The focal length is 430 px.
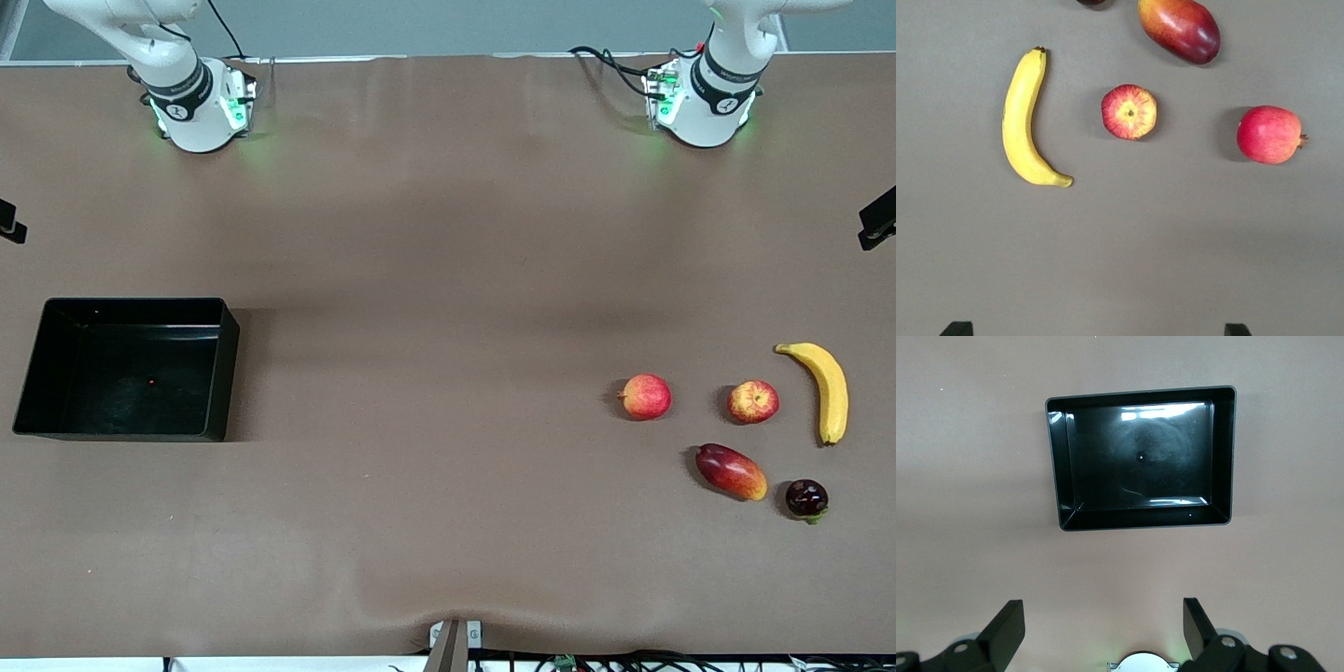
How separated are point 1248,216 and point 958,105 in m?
0.443

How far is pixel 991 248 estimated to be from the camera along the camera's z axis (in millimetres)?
639

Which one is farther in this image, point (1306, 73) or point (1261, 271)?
point (1261, 271)

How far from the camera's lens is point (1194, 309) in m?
0.629

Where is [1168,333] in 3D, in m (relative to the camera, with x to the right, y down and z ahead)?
(0.074, 0.253, 0.637)

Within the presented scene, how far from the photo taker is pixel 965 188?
2.064 ft

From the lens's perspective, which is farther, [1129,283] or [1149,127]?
[1129,283]

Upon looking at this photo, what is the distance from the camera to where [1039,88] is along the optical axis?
60.1 centimetres

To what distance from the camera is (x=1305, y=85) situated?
1.879ft

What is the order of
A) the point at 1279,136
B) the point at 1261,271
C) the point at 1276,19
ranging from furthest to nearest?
the point at 1261,271
the point at 1276,19
the point at 1279,136

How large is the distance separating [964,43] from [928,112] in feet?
0.368

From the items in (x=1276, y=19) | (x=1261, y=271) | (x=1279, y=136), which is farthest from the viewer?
(x=1261, y=271)

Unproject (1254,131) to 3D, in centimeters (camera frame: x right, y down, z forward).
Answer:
(16.6, -4.4, 52.2)

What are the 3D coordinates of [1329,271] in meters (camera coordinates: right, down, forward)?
(0.304, 0.150, 0.604)

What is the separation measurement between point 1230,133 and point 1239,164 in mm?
46

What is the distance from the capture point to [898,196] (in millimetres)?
638

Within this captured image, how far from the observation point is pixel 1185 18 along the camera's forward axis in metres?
0.518

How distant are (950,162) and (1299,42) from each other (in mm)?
517

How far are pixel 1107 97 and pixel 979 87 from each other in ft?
0.641

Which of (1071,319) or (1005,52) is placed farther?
(1071,319)

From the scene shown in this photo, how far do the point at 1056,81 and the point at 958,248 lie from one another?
293 millimetres

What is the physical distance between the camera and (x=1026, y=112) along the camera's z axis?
572 millimetres

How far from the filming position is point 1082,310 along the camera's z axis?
0.642 m
